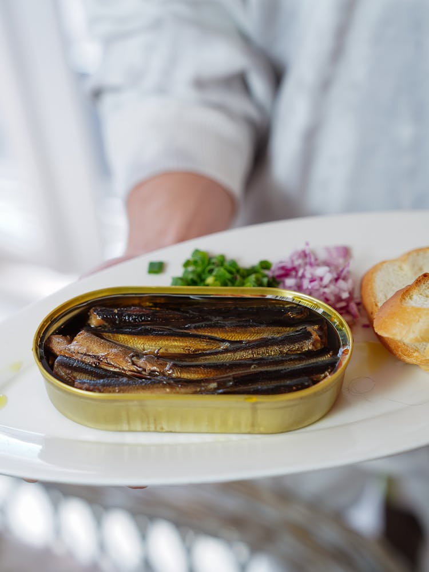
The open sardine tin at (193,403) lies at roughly 39 cm from the camera.
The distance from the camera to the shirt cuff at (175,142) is 60 cm.
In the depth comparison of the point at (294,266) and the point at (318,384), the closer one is the point at (318,384).
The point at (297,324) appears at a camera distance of 44 cm.
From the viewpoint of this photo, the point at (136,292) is 46 cm away.
